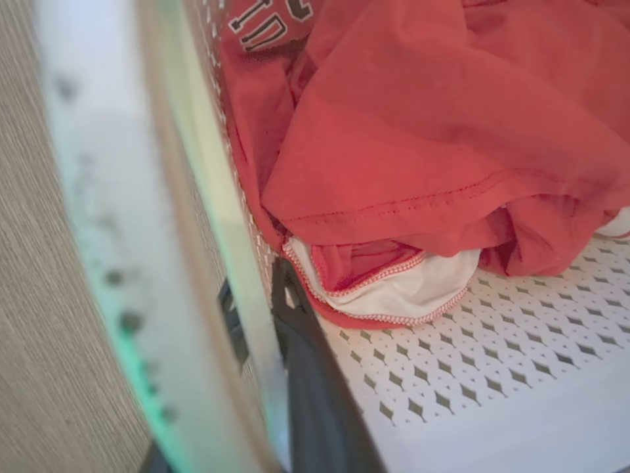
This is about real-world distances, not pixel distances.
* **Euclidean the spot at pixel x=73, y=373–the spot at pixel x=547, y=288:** 13 in.
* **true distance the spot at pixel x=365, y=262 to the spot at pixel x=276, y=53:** 4 in.
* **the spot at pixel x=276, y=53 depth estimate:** 6 in.
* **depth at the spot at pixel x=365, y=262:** 7 in.
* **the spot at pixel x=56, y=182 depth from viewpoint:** 8 in.
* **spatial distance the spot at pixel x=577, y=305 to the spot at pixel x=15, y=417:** 16 in.
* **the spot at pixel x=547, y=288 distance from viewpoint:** 8 in.
